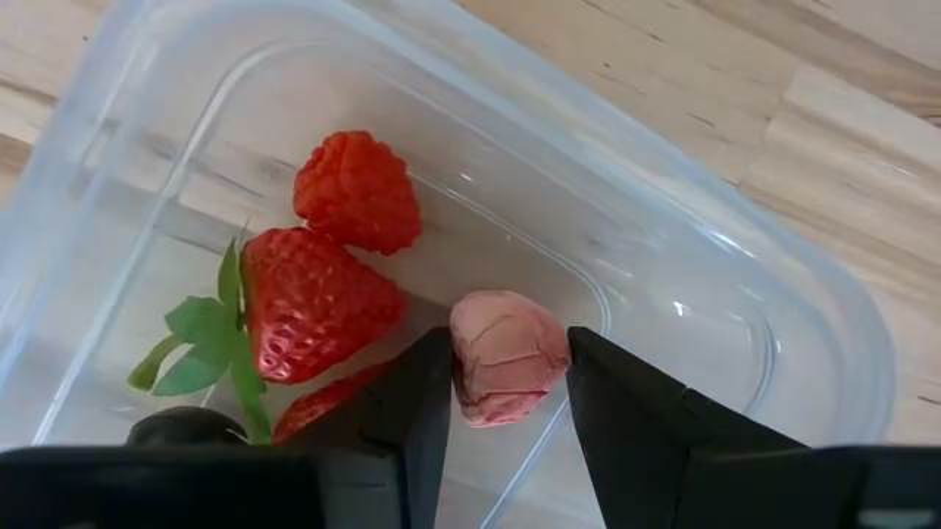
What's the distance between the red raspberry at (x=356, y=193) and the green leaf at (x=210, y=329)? approximately 0.054 m
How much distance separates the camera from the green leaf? approximately 0.117 m
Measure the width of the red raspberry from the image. approximately 0.028 m
